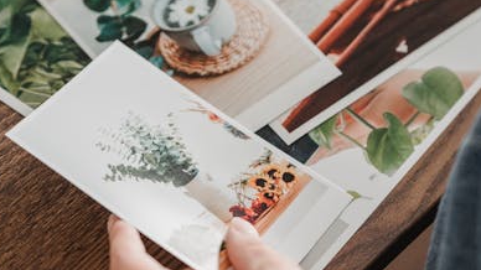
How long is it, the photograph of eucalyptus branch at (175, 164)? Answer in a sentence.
I'd put the photograph of eucalyptus branch at (175, 164) at 135 mm.

